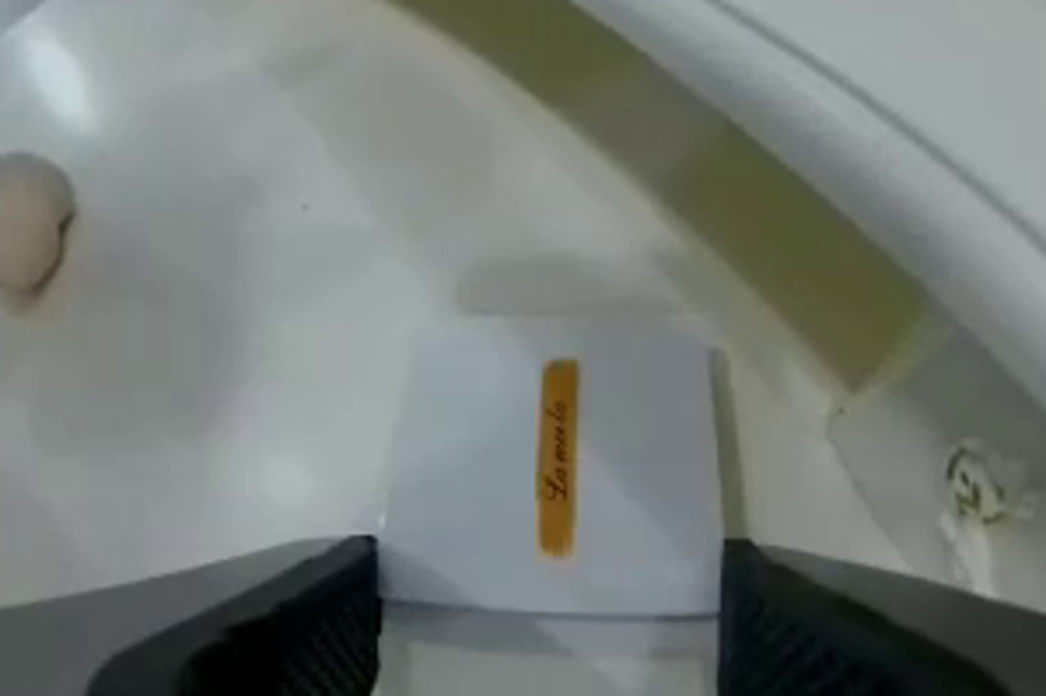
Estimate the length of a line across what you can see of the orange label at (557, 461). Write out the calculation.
Real size ≈ 4.0 cm
Opposite edges: (557, 361), (557, 557)
Size in the image = 557 - 361 = 196 px
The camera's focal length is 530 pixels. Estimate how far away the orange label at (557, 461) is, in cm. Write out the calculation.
Depth = focal length · real size / size in the image = 530 · 4.0 / 196 = 10.8 cm
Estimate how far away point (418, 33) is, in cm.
22.8
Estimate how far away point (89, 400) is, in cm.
13.8
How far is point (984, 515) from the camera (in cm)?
7.0
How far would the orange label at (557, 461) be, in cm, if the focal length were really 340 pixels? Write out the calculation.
Depth = focal length · real size / size in the image = 340 · 4.0 / 196 = 6.9 cm
